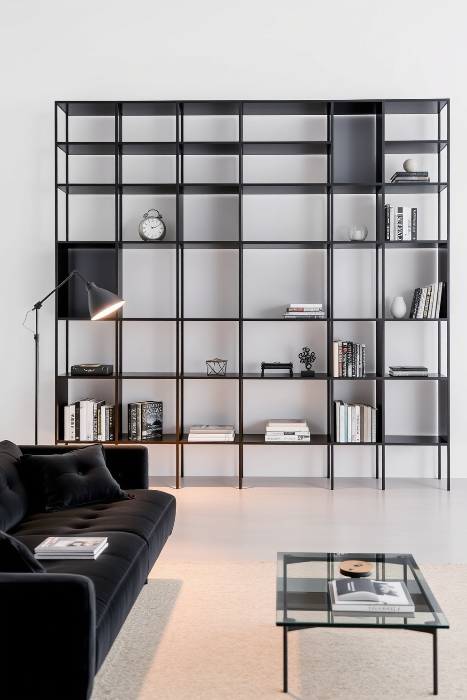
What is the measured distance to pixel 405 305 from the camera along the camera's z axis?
15.1 feet

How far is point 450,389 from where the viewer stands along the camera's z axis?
15.5 feet

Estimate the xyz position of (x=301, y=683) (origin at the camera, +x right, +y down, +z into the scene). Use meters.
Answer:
(0.23, 1.10, 2.01)

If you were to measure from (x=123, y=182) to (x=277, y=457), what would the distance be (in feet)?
8.23

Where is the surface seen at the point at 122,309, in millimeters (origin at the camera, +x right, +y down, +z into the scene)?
(-866, -318, 4770)

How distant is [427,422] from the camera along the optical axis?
4797mm

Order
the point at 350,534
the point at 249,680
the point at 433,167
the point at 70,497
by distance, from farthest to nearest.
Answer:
the point at 433,167
the point at 350,534
the point at 70,497
the point at 249,680

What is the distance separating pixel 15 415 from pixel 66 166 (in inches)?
78.3

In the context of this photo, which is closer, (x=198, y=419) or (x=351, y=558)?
(x=351, y=558)

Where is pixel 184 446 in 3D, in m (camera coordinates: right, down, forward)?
(-0.39, 0.77, 4.87)

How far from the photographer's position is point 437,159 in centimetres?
473

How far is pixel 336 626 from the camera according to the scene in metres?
1.83

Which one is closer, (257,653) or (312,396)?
(257,653)

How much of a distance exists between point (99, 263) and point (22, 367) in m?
1.03

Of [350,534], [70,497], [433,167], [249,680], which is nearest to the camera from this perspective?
[249,680]

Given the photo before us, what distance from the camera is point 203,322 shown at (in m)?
4.84

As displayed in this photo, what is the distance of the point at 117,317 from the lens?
4.58 m

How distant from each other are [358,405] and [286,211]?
5.25 feet

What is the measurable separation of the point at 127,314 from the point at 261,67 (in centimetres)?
219

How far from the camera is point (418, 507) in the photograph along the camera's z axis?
4.03 metres

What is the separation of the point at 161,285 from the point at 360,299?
1574 millimetres

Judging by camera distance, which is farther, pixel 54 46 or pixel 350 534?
pixel 54 46

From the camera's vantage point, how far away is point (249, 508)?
13.2 feet
